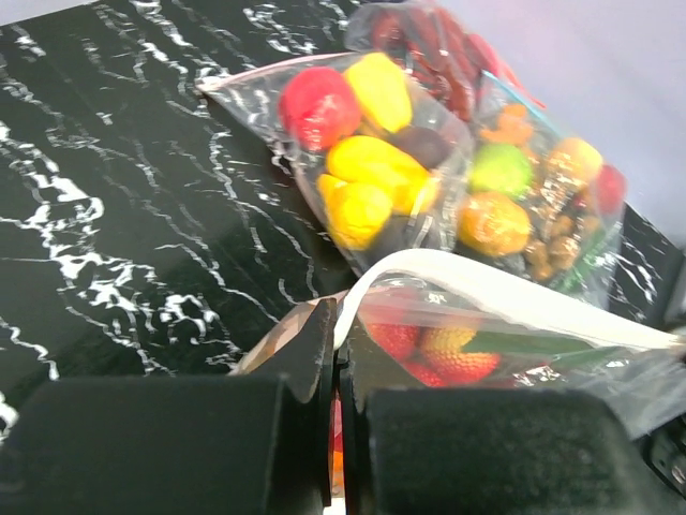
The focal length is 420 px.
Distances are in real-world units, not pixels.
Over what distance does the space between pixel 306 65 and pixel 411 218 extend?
0.234 meters

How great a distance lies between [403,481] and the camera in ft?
0.099

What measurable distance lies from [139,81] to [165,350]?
0.276 meters

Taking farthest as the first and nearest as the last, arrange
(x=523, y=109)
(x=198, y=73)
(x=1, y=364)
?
(x=523, y=109) > (x=198, y=73) > (x=1, y=364)

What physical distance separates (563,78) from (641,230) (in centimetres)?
25.9

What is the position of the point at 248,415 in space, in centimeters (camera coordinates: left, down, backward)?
(0.8, 1.3, -3.4)

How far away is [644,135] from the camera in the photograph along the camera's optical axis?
2.022 ft

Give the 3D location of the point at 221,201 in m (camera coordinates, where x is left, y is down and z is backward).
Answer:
(0.117, -0.057, -0.396)

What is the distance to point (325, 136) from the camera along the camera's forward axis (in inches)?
16.11

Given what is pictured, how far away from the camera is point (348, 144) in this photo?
41.8cm

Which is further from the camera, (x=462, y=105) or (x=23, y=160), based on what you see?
(x=462, y=105)

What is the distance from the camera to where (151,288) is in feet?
1.125

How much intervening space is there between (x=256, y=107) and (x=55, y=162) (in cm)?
20.0

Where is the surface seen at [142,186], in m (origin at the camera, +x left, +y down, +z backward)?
(0.183, -0.068, -0.375)

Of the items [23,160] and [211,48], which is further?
[211,48]

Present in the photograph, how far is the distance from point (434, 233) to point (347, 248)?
0.269ft

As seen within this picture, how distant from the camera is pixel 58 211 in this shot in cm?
34.2

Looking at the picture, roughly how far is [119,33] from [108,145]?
5.65 inches

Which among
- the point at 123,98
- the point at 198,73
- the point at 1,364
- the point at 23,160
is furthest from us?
the point at 198,73

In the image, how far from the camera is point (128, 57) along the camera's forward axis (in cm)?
42.4

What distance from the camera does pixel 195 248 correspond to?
369 mm

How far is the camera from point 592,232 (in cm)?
45.9

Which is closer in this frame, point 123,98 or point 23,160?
point 23,160
